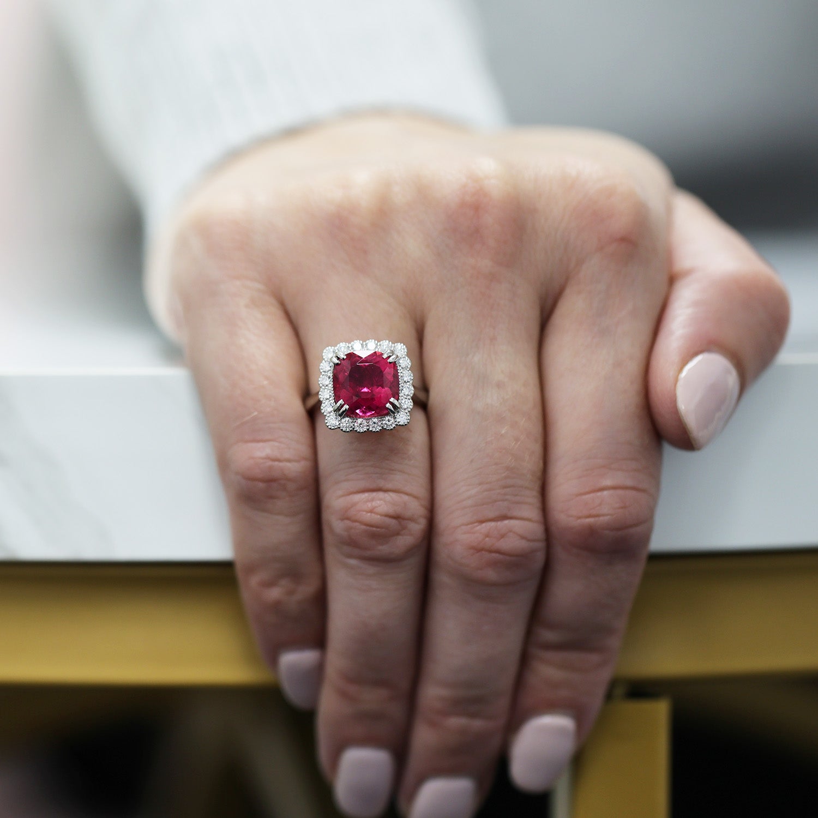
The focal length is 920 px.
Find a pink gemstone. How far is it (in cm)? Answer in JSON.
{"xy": [366, 384], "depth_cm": 14.1}
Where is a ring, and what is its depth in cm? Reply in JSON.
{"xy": [366, 386], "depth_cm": 14.1}
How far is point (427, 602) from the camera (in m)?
0.16
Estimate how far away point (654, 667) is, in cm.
16.2
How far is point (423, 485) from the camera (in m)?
0.15
